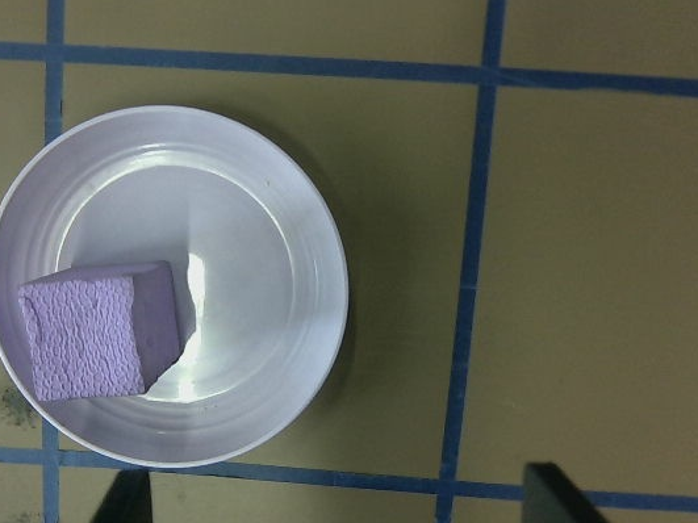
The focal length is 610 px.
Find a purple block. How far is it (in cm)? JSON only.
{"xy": [99, 322], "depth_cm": 28.6}
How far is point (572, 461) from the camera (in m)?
0.356
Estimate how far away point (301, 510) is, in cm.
36.7
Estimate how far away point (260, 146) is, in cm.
31.9
